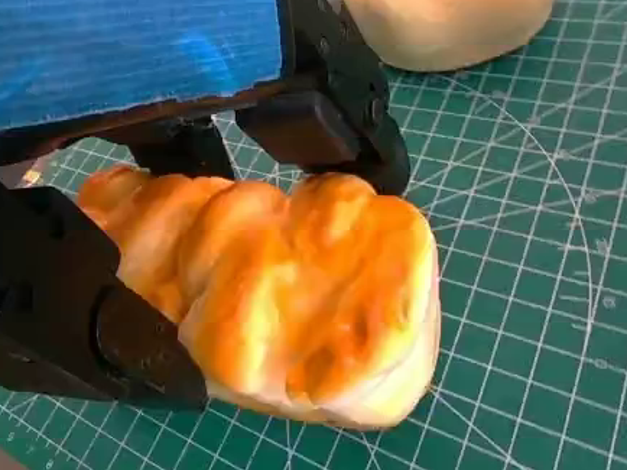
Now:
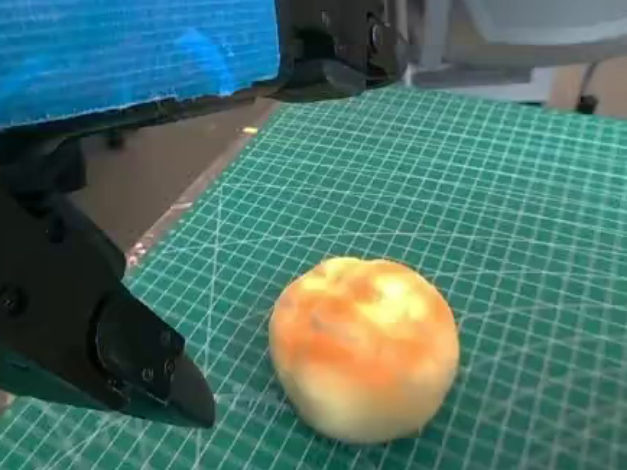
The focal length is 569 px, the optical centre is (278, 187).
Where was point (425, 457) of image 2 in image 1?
[533, 70]
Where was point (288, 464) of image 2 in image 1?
hidden
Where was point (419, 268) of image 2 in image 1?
out of view
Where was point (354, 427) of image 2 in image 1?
[445, 34]
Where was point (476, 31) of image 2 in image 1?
out of view
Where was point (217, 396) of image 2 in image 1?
hidden
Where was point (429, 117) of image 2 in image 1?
out of view
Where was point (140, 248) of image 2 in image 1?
out of view
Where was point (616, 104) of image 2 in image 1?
out of view
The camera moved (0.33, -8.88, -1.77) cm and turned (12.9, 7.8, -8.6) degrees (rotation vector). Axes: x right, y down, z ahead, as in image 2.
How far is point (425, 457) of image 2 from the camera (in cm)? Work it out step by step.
Same point in image 1: (533, 70)
Lens distortion: small
Without the rotation = (533, 70) rotated by (-12.9, -7.8, 8.6) degrees = (446, 233)
Parallax in y = 233 - 457 = -224 px
Pixels from centre = 233 - 187 = 46 px
Depth = (focal length · move down - pixels from centre · move ahead) / parallax = (569 · (-8.88) - 46 · (-1.77)) / (-224) = (-5052.72 - (-81.42)) / (-224) = -4971.3 / (-224) = 22.2 cm
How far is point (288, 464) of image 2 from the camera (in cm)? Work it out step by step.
Same point in image 1: hidden, so can't triangulate
Depth by eye ≈ 22.3 cm
